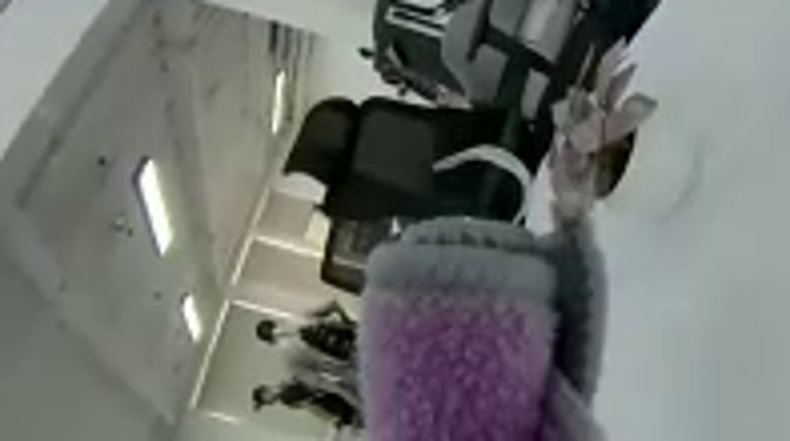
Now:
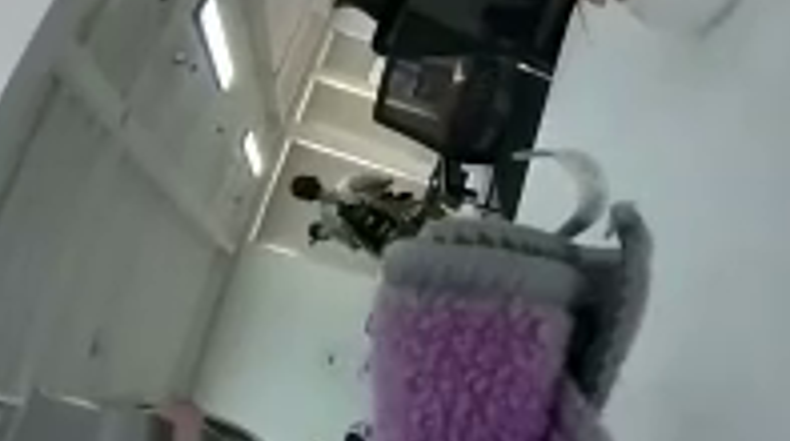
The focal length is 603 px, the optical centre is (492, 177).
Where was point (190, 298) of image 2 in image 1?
out of view
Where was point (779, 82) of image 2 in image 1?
[733, 254]
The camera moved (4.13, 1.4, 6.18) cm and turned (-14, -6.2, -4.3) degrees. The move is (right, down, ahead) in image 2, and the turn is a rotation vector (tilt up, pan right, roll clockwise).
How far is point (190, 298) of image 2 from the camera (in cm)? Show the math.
Same point in image 1: out of view, so can't triangulate
Estimated depth ≈ 414.8 cm
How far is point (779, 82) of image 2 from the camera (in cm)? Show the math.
Same point in image 1: (733, 254)
Lens distortion: too large to triangulate
Estimated depth ≈ 19.8 cm
